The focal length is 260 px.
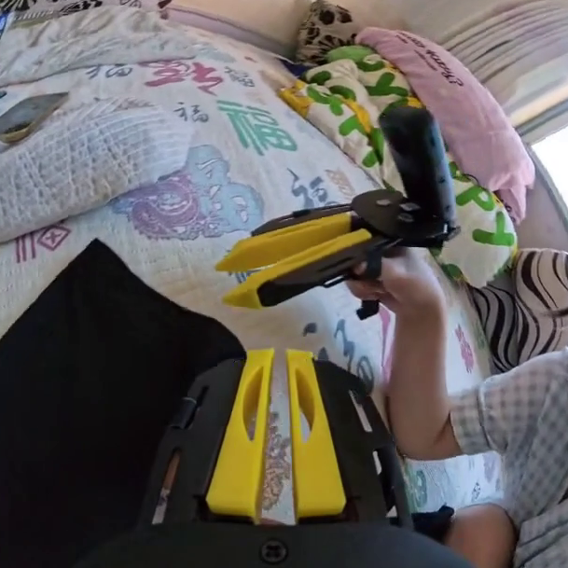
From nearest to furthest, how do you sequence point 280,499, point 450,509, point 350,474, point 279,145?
point 350,474 < point 280,499 < point 450,509 < point 279,145

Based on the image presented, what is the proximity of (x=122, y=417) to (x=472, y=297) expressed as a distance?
3.422 feet

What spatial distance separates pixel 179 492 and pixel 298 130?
596 mm

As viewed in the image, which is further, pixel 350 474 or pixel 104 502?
pixel 104 502

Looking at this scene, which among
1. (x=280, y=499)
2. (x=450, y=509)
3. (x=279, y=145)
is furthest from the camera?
(x=279, y=145)

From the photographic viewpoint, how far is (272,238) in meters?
0.19

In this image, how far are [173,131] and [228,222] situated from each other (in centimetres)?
11.6

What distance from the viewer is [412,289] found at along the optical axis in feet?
0.70

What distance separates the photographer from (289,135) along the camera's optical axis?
1.539 ft

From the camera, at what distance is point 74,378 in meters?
0.14

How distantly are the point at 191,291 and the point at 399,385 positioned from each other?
0.813ft

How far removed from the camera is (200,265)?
235 millimetres

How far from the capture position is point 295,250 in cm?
19.6

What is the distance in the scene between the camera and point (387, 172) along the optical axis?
2.125 ft

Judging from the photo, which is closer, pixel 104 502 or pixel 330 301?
pixel 104 502

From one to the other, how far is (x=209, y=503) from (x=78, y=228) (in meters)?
0.24

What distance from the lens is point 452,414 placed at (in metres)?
0.26

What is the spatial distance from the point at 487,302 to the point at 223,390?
1024 millimetres

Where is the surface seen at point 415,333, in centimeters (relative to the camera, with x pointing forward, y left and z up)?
(24.7, -13.6, -4.6)

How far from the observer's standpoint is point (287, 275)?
0.16 meters

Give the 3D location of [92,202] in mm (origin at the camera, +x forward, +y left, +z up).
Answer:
(184, 157, 76)

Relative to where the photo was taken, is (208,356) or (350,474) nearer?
(350,474)

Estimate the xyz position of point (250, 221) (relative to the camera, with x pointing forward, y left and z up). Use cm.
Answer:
(29.8, 3.8, 7.2)
